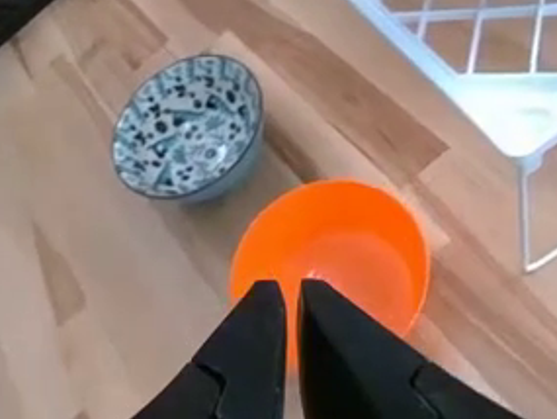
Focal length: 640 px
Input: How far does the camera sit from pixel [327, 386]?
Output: 8.2 cm
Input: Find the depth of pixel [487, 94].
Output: 26.9 cm
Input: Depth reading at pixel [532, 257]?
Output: 38.4 cm
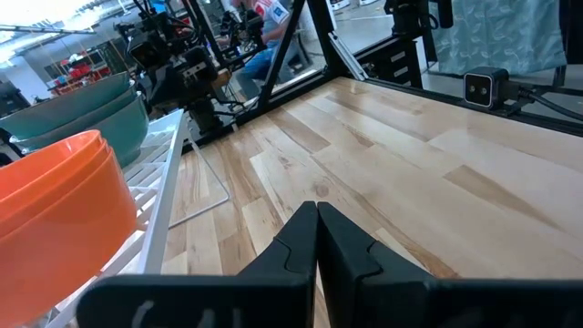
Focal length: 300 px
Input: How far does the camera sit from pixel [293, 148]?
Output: 54.2 cm
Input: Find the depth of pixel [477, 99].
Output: 40.8 cm
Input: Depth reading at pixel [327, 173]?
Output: 43.4 cm
